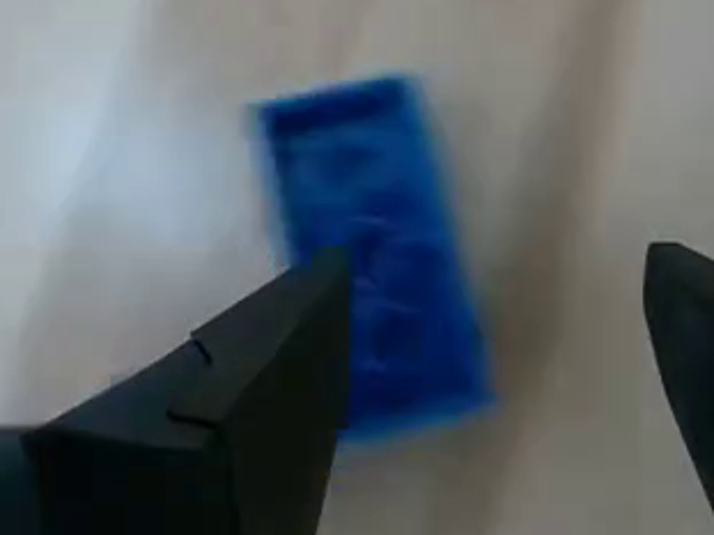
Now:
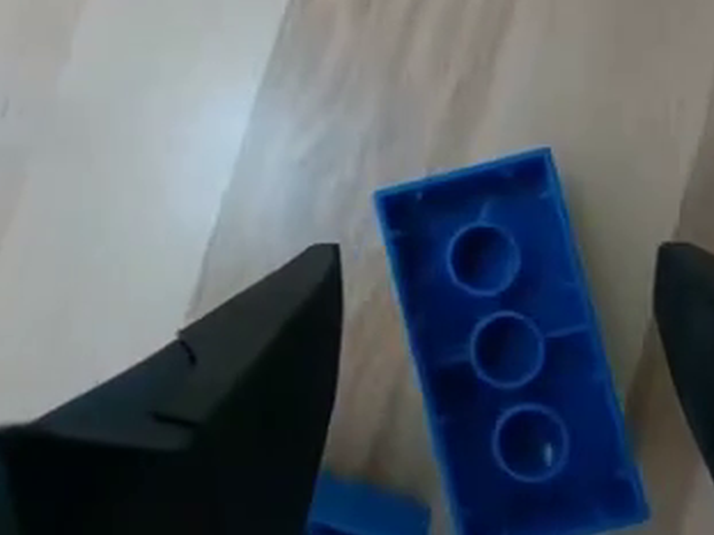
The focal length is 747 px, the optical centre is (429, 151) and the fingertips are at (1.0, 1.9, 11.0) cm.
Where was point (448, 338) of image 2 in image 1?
[319, 241]
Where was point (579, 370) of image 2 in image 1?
[434, 273]
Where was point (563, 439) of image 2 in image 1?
[416, 334]
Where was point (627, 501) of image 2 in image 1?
[472, 390]
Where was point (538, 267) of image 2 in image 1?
[402, 181]
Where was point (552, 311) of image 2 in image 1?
[413, 220]
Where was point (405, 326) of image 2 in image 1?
[282, 227]
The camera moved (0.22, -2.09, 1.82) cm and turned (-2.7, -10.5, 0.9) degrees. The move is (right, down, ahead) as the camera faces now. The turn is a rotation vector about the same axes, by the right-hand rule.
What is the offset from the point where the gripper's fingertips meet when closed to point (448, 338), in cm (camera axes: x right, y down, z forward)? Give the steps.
Match in image 1: (319, 241)
Lens distortion: small
Corrected for the turn = (319, 241) rotated by (2.7, 10.5, -0.9) degrees = (458, 205)
Disparity in y = 205 − 338 = -133 px
Pixels from centre = 205 − 151 = 54 px
Depth = (focal length × move down − pixels from centre × move ahead) / disparity = (747 × (-2.09) − 54 × 1.82) / (-133) = (-1561.23 − 98.28) / (-133) = -1659.51 / (-133) = 12.5 cm
Right of the camera = (x − centre x) × depth / focal length = (448 − 429) × 12.5 / 747 = 0.3 cm
Down from the camera = (y − centre y) × depth / focal length = (338 − 151) × 12.5 / 747 = 3.1 cm
Offset = (right, down, depth) − fingertips = (0.3, 3.1, 12.5) − (1.0, 1.9, 11.0) = (-0.7, 1.2, 1.5) cm
Would the fingertips close on that exact spot? maybe
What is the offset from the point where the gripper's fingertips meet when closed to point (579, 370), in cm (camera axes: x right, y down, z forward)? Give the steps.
Match in image 1: (434, 273)
Lens distortion: small
Corrected for the turn = (434, 273) rotated by (2.7, 10.5, -0.9) degrees = (574, 238)
Disparity in y = 238 − 370 = -132 px
Pixels from centre = 238 − 151 = 87 px
Depth = (focal length × move down − pixels from centre × move ahead) / disparity = (747 × (-2.09) − 87 × 1.82) / (-132) = (-1561.23 − 158.34) / (-132) = -1719.57 / (-132) = 13.0 cm
Right of the camera = (x − centre x) × depth / focal length = (579 − 429) × 13.0 / 747 = 2.6 cm
Down from the camera = (y − centre y) × depth / focal length = (370 − 151) × 13.0 / 747 = 3.8 cm
Offset = (right, down, depth) − fingertips = (2.6, 3.8, 13.0) − (1.0, 1.9, 11.0) = (1.6, 1.9, 2.0) cm
Would the fingertips close on that exact spot? no
